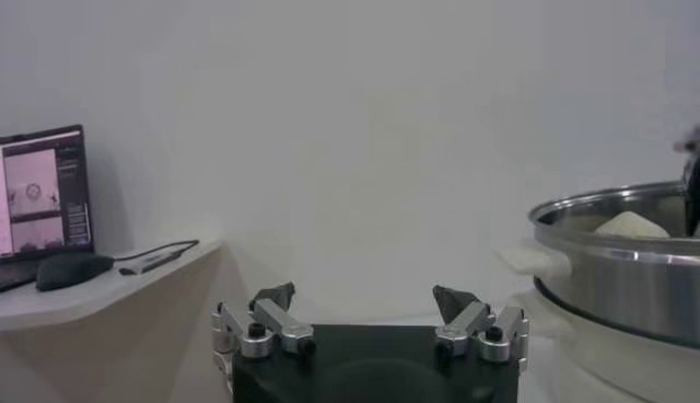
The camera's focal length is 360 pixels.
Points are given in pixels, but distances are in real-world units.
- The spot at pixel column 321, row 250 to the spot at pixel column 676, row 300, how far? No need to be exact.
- About 54 centimeters, straight-line.
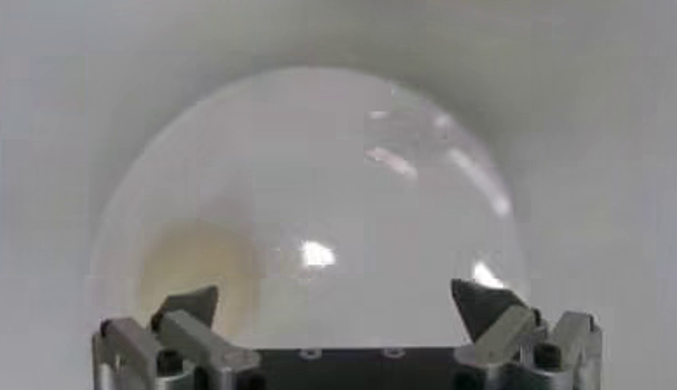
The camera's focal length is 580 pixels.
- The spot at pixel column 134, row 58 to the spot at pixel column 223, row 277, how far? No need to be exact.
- About 16 centimeters, straight-line.
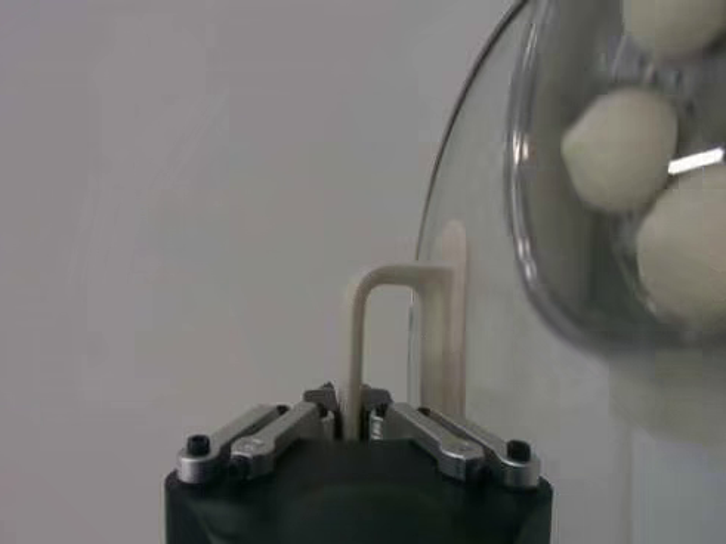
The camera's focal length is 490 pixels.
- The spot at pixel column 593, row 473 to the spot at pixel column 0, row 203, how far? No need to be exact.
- About 73 centimeters, straight-line.
